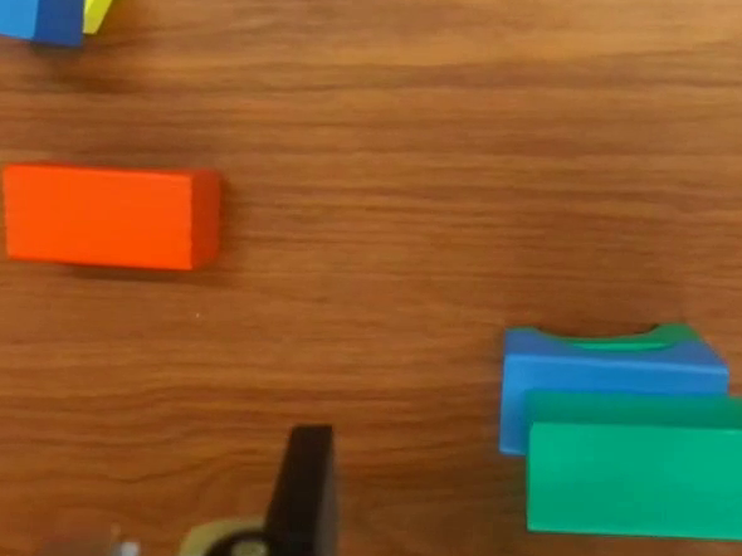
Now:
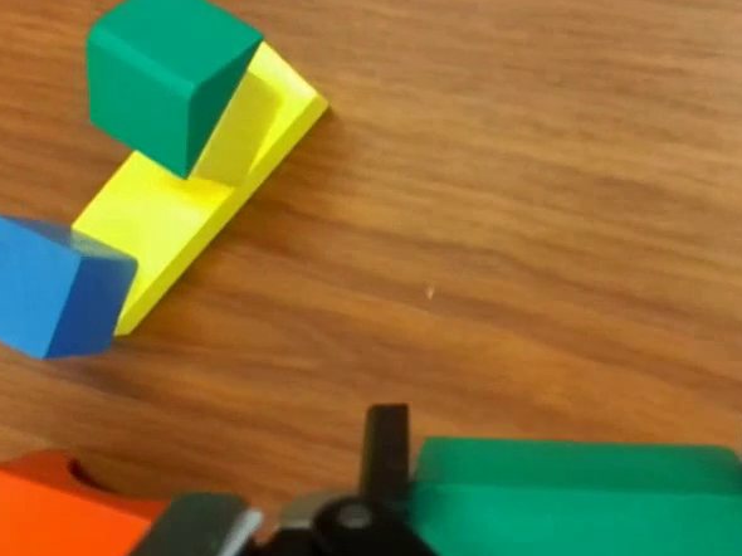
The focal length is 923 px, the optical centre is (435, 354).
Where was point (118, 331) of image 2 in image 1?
[86, 29]
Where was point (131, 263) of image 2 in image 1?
out of view
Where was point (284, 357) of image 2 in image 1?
[240, 21]
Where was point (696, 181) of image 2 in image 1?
out of view
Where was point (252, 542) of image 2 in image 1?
on the gripper
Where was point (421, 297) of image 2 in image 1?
out of view
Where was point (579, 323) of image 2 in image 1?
out of view
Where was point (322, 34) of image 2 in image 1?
out of view
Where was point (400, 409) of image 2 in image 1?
on the gripper
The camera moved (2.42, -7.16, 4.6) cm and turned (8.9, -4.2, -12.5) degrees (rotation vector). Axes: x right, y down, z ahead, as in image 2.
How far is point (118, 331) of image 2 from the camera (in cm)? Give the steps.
In image 1: (86, 29)
Lens distortion: small
With the camera's turn undone = (86, 29) rotated by (-8.9, 4.2, 12.5) degrees = (233, 132)
Parallax in y = 132 − 331 = -199 px
Pixels from centre = 132 − 354 = -222 px
Depth = (focal length × move down − pixels from centre × move ahead) / parallax = (923 × (-7.16) − (-222) × 4.6) / (-199) = (-6608.68 − (-1021.2)) / (-199) = -5587.48 / (-199) = 28.1 cm
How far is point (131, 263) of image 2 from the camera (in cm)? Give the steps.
In image 1: out of view, so can't triangulate
Depth ≈ 26.4 cm
